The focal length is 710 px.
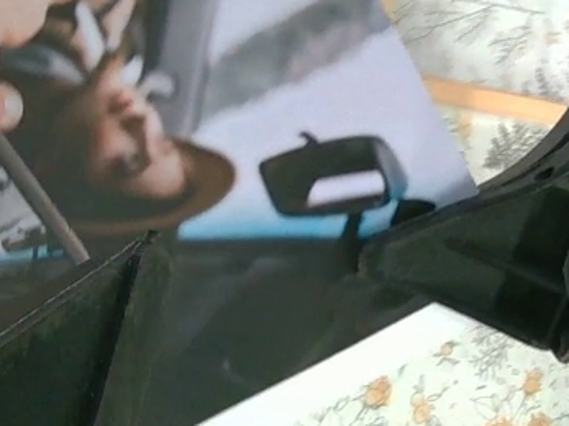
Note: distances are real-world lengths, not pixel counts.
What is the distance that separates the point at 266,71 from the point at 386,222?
2.94 inches

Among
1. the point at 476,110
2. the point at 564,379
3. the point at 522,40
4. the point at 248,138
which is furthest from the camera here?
the point at 564,379

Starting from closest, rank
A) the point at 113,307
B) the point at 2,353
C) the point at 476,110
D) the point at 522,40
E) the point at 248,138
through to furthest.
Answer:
1. the point at 2,353
2. the point at 113,307
3. the point at 248,138
4. the point at 476,110
5. the point at 522,40

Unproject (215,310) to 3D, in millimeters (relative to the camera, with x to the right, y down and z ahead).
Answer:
(-24, 35, 267)

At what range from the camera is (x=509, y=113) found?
43.9 centimetres

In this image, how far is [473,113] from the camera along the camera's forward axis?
1.462ft

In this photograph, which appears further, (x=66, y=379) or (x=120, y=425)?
(x=120, y=425)

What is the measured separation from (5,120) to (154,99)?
0.158 ft

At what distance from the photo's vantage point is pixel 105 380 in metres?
0.123

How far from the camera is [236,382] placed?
0.271 meters

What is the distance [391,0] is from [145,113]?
0.657ft

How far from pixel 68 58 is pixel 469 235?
157 mm

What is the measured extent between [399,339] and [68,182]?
140 millimetres

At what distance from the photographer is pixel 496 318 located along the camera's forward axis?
0.874 ft

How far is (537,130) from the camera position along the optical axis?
1.564ft

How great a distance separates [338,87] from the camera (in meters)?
0.268

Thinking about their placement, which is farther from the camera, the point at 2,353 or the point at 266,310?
the point at 266,310

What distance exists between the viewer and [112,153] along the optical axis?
0.253m

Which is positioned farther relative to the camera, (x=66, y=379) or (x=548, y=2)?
(x=548, y=2)

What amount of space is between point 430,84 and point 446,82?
16 millimetres

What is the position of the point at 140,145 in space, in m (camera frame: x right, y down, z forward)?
(-0.050, -0.024, 0.255)

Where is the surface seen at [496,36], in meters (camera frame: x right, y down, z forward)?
(0.142, -0.118, 0.454)

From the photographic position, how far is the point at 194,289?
0.871 ft
